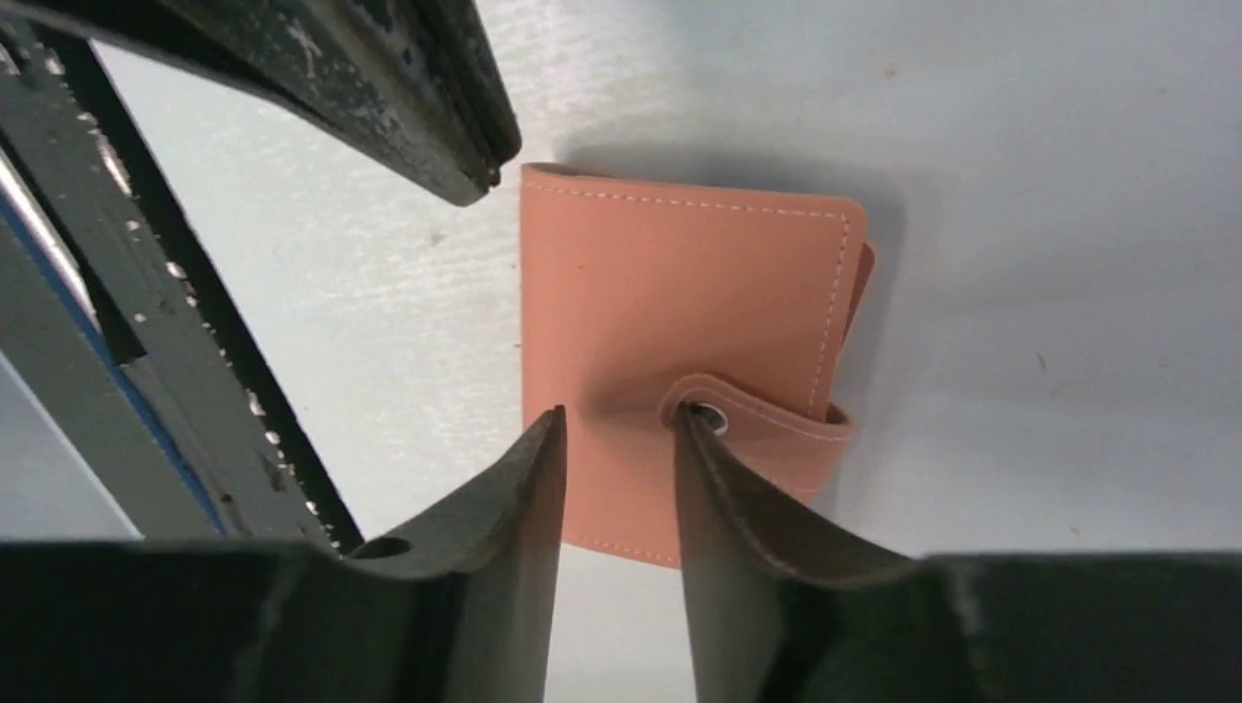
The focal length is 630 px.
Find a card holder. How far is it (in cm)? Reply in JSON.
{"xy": [692, 281], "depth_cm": 13.4}
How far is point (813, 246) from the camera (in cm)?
12.4
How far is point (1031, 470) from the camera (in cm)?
14.9
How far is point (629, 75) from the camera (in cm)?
13.4
